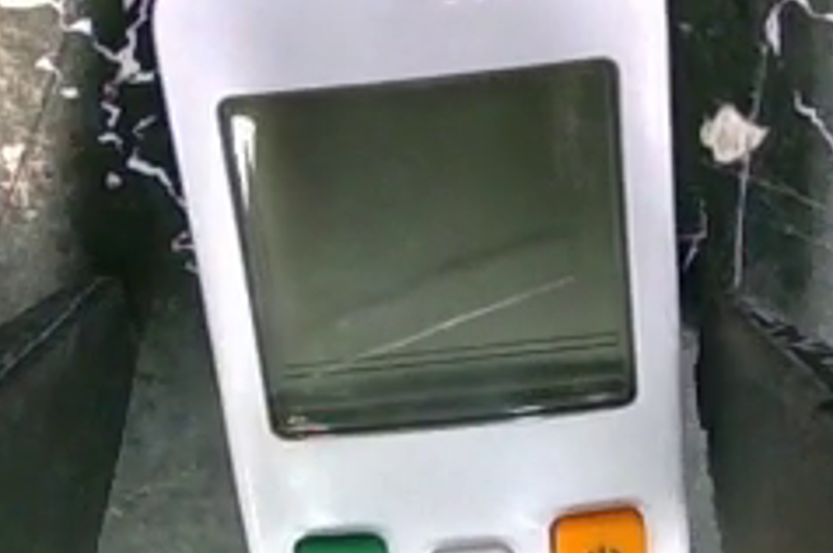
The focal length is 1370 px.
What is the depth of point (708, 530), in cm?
16.6
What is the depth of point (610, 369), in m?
0.134
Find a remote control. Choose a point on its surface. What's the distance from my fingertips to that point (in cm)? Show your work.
Where the fingertips would meet: at (407, 316), depth ≈ 14.9 cm
Remote control: at (439, 442), depth ≈ 13.5 cm
Forward = object depth - fingertip depth = 13.5 - 14.9 = -1.4 cm
Right of the fingertips ≈ 0.3 cm
Down from the fingertips ≈ 1.1 cm
Distance = √(forward² + right² + down²) = √((-1.4)² + 0.3² + 1.1²) = 1.8 cm
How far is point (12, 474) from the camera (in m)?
0.107
